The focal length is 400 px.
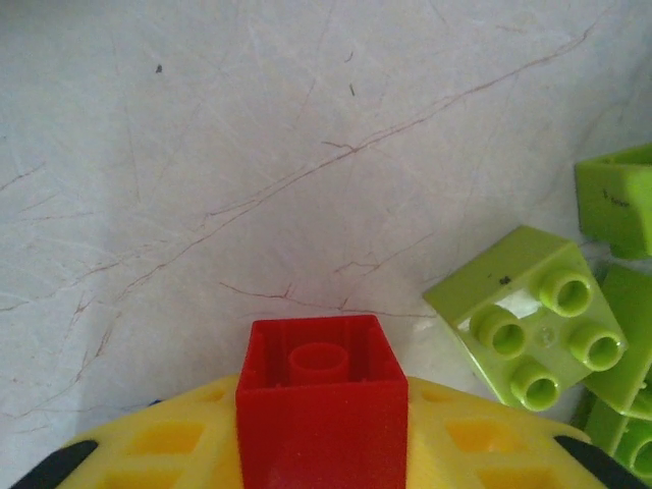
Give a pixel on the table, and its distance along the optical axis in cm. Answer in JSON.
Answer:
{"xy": [204, 153], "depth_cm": 9.1}

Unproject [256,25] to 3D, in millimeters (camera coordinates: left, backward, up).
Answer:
(14, -85, 47)

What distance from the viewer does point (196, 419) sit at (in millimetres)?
70

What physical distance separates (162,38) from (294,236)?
5.2 cm

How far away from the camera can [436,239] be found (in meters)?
0.101

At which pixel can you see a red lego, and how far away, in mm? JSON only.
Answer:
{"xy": [321, 402], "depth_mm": 71}

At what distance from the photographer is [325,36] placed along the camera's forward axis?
3.43 inches

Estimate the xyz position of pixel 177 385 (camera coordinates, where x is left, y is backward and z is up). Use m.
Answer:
(0.037, -0.103, -0.036)

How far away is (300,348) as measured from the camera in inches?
3.44

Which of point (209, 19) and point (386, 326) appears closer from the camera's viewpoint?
point (209, 19)

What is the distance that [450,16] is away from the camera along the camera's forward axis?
8.9cm

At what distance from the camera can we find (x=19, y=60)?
0.272 ft

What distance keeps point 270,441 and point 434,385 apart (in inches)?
1.37

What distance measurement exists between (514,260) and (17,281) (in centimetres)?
11.6

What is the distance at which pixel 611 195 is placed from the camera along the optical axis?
0.295 feet

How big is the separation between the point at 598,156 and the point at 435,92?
0.150ft

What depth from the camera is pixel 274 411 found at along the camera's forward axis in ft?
0.234
